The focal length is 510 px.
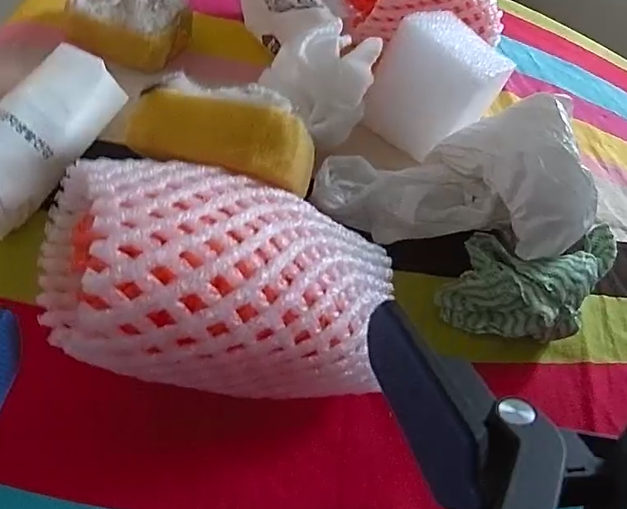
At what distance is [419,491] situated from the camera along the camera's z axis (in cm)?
17.9

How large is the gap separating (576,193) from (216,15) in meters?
0.241

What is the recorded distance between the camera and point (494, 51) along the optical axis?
25.4 centimetres

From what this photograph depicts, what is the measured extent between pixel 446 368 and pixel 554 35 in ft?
1.809

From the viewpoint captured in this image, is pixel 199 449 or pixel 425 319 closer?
pixel 199 449

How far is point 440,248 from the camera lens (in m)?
0.247

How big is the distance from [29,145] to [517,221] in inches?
8.05

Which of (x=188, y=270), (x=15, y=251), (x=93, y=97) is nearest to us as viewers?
(x=188, y=270)

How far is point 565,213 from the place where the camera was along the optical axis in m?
0.212

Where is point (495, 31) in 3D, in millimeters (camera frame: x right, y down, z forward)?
(122, -133, 287)

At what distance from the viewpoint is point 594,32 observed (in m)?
1.159

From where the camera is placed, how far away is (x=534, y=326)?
21.5 cm

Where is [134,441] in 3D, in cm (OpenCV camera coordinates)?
(-5.5, 6.4, 15.4)

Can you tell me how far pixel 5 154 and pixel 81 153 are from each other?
0.039m

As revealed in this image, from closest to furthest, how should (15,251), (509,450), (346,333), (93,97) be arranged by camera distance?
(509,450)
(346,333)
(15,251)
(93,97)

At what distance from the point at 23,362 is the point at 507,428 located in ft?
0.493

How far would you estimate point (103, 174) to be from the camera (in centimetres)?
13.9

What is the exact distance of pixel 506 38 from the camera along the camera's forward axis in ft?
1.437

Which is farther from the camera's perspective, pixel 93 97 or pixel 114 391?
pixel 93 97

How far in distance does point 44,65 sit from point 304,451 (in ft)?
0.635

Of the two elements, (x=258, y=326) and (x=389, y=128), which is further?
(x=389, y=128)

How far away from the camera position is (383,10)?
0.886 feet

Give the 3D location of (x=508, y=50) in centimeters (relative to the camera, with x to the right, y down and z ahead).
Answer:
(18.9, -17.7, 42.3)
